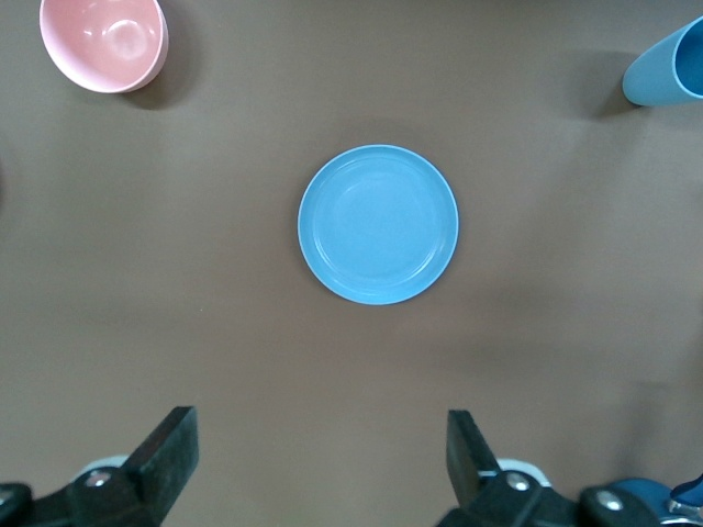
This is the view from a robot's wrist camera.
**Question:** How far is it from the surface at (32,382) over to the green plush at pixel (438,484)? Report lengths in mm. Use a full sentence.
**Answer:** I don't see a green plush.

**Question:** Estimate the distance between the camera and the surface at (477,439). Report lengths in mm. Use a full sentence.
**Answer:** The range from the camera to the surface at (477,439) is 125 mm.

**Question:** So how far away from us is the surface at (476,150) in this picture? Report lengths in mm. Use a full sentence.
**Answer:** The distance from the camera to the surface at (476,150) is 528 mm.

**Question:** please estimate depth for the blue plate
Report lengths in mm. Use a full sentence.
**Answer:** In this image, the depth of the blue plate is roughly 543 mm.

